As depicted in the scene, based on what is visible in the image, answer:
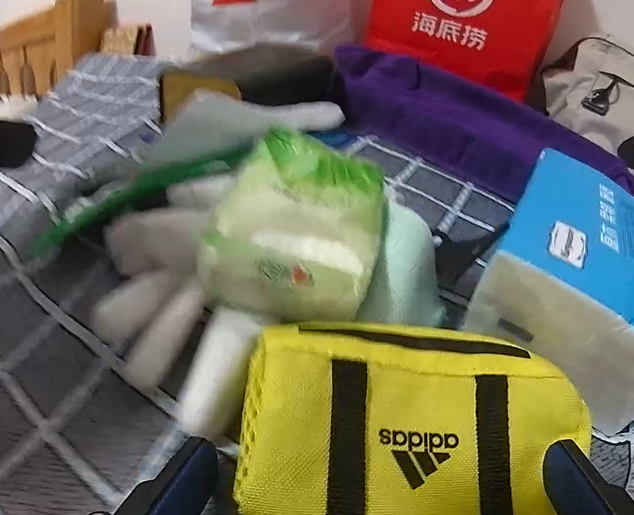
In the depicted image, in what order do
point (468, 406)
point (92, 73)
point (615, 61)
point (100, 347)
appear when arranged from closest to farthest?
point (468, 406), point (100, 347), point (615, 61), point (92, 73)

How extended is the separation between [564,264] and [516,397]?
0.06 metres

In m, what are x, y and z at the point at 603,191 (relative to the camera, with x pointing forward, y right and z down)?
(0.181, 0.162, -0.047)

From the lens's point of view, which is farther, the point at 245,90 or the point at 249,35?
the point at 249,35

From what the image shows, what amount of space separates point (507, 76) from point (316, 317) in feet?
1.46

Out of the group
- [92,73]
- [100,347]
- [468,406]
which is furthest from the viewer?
[92,73]

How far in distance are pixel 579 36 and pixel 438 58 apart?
0.24 metres

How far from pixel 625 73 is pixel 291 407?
515 millimetres

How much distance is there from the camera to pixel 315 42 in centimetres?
47.4

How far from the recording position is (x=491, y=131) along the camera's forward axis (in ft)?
1.25

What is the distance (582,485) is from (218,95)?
25.8 cm

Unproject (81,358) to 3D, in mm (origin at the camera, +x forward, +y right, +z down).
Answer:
(138, -101, 36)

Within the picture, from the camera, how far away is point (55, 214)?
19.9cm

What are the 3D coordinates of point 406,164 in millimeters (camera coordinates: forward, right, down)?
(282, 64, -71)

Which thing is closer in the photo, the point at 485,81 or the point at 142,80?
the point at 142,80

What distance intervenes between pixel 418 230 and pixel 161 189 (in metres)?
0.12

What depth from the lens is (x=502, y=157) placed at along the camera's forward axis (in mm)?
255

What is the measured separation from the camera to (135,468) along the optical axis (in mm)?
109

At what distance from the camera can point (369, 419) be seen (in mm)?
99

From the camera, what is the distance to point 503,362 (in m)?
0.11

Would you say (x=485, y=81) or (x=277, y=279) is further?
(x=485, y=81)

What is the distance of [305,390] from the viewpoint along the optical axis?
103mm

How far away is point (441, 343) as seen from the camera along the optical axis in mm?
116
